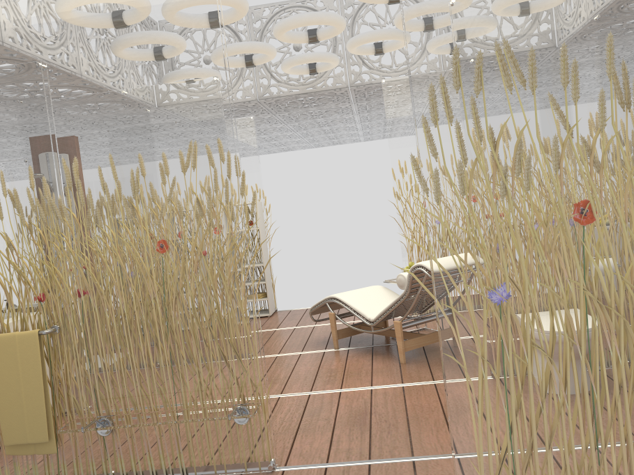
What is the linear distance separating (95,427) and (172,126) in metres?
1.52

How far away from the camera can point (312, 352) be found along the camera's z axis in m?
5.71

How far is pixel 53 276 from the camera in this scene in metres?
3.22

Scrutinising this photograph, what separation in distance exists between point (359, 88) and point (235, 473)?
19.4 ft

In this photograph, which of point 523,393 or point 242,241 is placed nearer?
point 523,393

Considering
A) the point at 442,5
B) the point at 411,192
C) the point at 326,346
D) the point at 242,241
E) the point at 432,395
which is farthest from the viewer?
the point at 411,192

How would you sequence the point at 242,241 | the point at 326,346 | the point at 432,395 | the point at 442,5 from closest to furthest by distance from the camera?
the point at 442,5 → the point at 242,241 → the point at 432,395 → the point at 326,346

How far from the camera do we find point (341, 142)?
1483 centimetres

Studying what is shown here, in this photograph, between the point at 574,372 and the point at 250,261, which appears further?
the point at 250,261

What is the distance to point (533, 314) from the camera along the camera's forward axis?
1.77 metres

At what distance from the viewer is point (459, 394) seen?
1.80 meters

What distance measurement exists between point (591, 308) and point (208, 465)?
219 cm

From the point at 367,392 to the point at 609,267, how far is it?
279 cm

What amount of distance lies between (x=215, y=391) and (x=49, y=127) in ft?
5.28

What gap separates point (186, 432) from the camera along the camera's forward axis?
320 centimetres

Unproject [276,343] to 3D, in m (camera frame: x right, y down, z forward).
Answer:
(-0.41, 1.07, 6.27)

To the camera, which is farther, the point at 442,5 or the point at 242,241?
the point at 242,241

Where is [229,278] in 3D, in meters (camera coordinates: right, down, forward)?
(-0.44, 0.21, 3.12)

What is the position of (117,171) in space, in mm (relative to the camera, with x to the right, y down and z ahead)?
(-1019, -337, 3148)

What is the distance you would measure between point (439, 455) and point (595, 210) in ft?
6.04

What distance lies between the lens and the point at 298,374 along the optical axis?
499 cm

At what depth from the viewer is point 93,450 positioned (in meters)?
3.25

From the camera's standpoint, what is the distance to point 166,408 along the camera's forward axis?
3.20 meters
